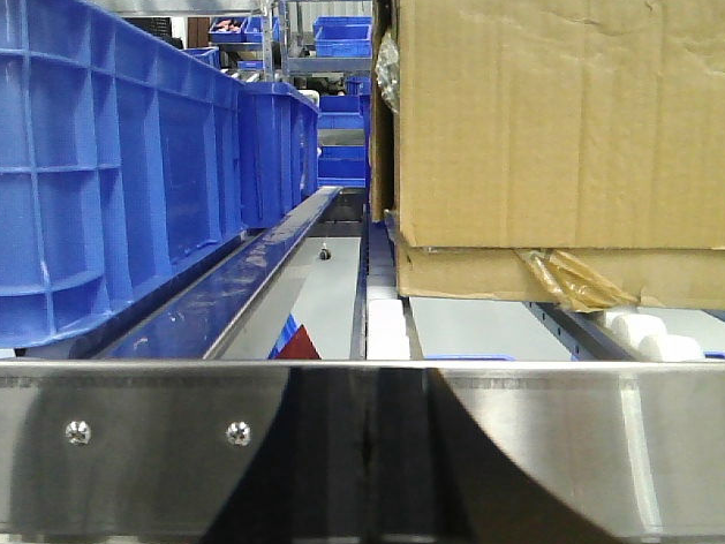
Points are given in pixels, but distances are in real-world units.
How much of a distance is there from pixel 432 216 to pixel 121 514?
0.747ft

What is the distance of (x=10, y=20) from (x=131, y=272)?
15.1cm

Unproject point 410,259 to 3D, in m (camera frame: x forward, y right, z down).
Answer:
(0.366, 0.031, -0.008)

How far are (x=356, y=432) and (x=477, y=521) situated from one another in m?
0.028

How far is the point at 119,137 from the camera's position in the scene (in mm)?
320

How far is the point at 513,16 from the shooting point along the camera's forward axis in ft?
1.061

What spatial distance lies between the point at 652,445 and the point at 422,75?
231 millimetres

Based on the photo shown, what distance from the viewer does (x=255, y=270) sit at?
35.6 centimetres

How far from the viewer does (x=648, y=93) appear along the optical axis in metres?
0.321

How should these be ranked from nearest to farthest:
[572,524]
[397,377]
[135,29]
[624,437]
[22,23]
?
1. [572,524]
2. [397,377]
3. [624,437]
4. [22,23]
5. [135,29]

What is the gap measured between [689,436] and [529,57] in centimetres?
22.0

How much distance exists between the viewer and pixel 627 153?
0.329 meters

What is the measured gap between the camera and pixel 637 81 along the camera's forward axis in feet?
1.053

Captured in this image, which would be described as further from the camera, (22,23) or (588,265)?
(588,265)

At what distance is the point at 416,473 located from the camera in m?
0.082

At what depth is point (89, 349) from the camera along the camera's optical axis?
11.54 inches

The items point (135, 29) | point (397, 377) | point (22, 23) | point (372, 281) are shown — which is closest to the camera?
point (397, 377)

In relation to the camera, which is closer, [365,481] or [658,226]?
[365,481]

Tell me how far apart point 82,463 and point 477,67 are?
279 millimetres

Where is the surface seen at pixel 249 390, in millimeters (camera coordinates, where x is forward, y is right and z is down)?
(197, -39, 41)

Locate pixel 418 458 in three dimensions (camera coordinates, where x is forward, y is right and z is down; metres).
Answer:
(0.084, 0.008, 0.027)

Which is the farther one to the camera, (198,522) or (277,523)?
(198,522)

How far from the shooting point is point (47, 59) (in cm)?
24.6
